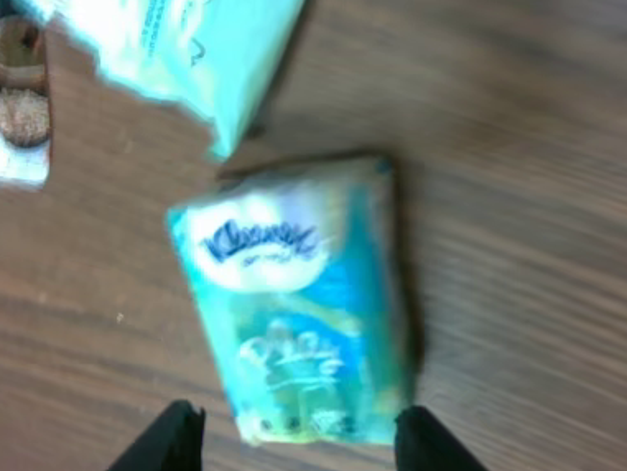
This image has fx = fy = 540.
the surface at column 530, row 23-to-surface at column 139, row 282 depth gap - 0.063 meters
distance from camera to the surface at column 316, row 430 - 0.141 meters
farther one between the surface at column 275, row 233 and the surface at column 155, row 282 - The surface at column 155, row 282
